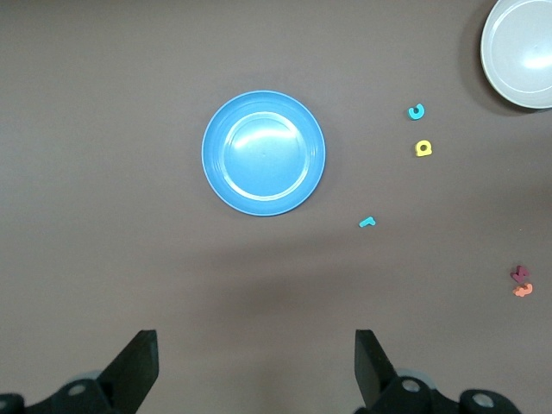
**Based on the wrist camera, what up or down move of the end effector aligns it with the blue plate seen at x=265, y=153?**
Up by 12.2 cm.

**How far is the blue plate seen at x=265, y=153 beyond where the jaws currently end, along the gripper axis?**
~39.5 cm.

